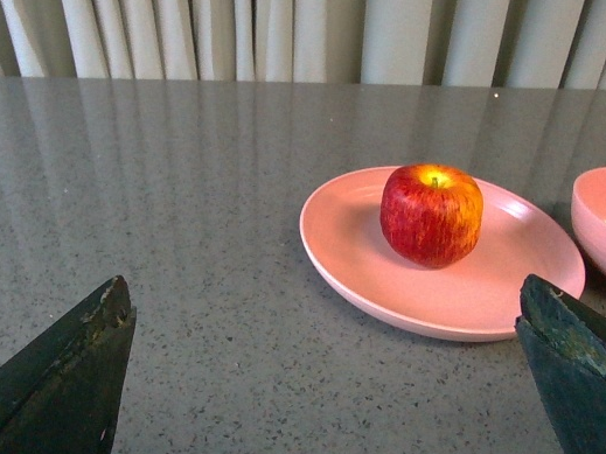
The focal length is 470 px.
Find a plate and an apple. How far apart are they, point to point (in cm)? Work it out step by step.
Plate: at (466, 300), depth ≈ 31.0 cm
Apple: at (432, 201), depth ≈ 30.4 cm
Offset across the image ≈ 7.1 cm
Depth offset = 31.0 - 30.4 = 0.6 cm
Straight-line distance = sqrt(offset across the image^2 + depth offset^2) = sqrt(7.1^2 + 0.6^2) = 7.1 cm
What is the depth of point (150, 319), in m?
0.296
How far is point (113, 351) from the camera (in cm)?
8.9
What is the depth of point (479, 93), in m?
0.709
